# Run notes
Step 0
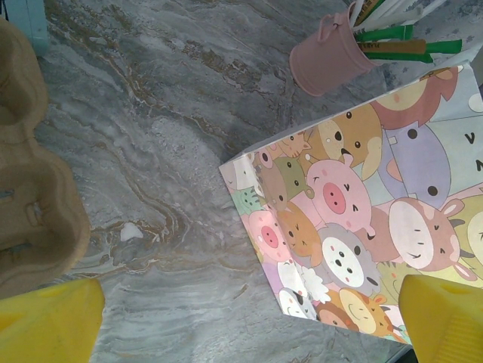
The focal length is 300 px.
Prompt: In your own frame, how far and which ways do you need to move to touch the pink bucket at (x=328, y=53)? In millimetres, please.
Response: Right 113 millimetres, then up 56 millimetres, then forward 391 millimetres.

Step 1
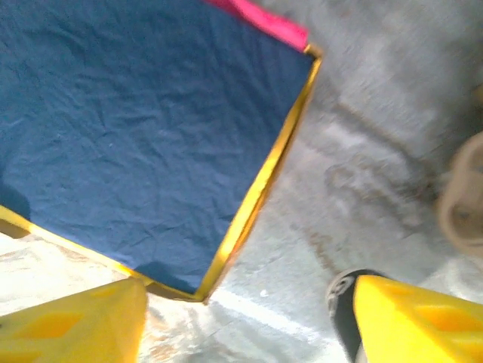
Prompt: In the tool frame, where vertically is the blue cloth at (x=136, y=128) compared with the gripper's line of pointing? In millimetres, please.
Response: Up 16 millimetres.

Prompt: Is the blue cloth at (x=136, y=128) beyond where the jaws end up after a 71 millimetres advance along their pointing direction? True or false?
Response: True.

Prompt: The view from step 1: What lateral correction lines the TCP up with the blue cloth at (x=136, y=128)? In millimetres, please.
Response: Left 79 millimetres.

